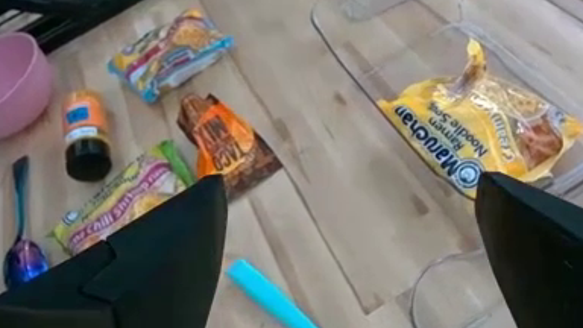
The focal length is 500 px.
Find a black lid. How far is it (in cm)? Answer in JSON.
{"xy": [87, 151], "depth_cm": 51.3}
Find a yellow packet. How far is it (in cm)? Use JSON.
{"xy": [475, 122], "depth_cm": 38.4}
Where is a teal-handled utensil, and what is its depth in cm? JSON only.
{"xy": [274, 296], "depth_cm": 38.9}
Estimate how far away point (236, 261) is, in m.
0.416
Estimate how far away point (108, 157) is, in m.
0.527
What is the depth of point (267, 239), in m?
0.434
